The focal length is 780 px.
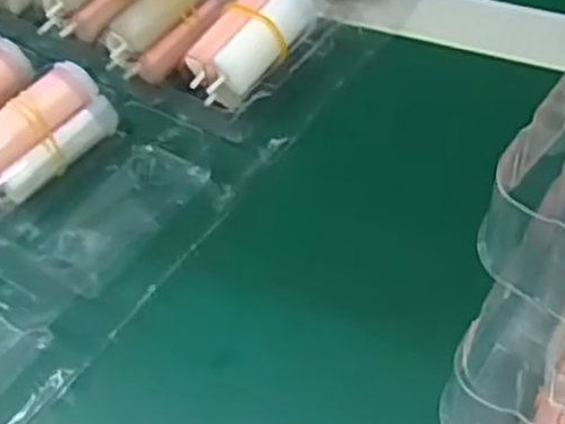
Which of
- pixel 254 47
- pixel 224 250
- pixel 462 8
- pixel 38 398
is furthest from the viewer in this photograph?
pixel 462 8

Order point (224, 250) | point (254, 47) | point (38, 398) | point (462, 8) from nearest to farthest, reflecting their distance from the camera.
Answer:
point (38, 398), point (224, 250), point (254, 47), point (462, 8)

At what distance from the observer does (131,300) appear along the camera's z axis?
31.1 centimetres

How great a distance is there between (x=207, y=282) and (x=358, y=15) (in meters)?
0.160

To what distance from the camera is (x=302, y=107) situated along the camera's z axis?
0.369 m

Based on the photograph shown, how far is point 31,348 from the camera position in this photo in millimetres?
302

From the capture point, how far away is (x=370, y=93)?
0.367m

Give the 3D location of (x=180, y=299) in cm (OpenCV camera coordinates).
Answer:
(-4.0, 3.5, 31.1)

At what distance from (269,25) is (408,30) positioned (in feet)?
0.252

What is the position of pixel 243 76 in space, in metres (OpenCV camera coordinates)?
(-0.017, -0.060, 0.358)

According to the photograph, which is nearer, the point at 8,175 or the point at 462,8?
the point at 8,175

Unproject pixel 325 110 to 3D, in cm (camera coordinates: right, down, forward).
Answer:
(2.0, -4.6, 36.6)

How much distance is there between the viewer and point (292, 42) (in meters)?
0.368

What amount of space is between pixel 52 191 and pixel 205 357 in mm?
112

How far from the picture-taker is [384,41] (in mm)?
390

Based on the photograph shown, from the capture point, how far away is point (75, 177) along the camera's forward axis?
0.360 m

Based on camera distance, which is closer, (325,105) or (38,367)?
(38,367)

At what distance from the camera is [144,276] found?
0.319 m

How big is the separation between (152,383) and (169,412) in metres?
0.013

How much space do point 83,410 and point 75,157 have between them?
0.119m

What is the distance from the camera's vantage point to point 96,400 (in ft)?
0.952

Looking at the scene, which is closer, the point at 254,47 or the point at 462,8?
the point at 254,47
